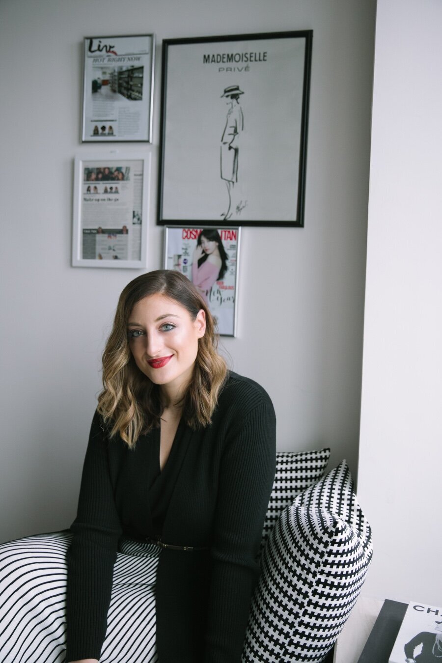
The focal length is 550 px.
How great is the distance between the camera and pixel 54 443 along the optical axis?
2.11 meters

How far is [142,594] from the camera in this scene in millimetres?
1359

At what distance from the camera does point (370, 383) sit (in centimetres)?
156

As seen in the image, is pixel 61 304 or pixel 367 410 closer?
pixel 367 410

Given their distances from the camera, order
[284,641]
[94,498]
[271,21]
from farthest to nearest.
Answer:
[271,21] → [94,498] → [284,641]

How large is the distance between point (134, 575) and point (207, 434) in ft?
1.36

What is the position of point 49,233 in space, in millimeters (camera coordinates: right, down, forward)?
(-653, -375, 2096)

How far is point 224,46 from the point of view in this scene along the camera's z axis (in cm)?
188

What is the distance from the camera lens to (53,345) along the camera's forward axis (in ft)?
6.88

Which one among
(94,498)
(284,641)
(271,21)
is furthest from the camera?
(271,21)

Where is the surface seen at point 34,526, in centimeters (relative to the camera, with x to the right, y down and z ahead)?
(-73, 76, 214)

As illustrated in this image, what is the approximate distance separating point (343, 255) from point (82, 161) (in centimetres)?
101

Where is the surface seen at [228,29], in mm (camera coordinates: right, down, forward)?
(25, -1039, 1896)

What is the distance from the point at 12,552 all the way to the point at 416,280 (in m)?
1.25

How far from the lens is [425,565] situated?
60.8 inches

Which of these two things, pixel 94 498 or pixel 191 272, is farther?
pixel 191 272

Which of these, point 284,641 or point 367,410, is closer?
point 284,641

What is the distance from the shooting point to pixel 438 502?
1528 millimetres

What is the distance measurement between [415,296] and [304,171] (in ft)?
1.93

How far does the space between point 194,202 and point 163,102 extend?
37cm

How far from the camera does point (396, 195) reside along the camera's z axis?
61.0 inches

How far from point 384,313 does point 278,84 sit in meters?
0.87

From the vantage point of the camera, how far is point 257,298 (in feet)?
6.24
